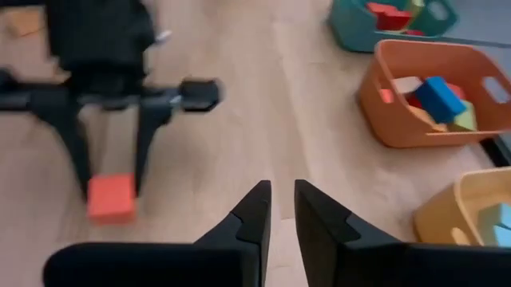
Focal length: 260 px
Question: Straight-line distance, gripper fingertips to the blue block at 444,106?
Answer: 34.3 centimetres.

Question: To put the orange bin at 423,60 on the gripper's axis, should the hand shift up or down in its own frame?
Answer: Up.

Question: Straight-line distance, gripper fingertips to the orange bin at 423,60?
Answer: 40.2 centimetres.

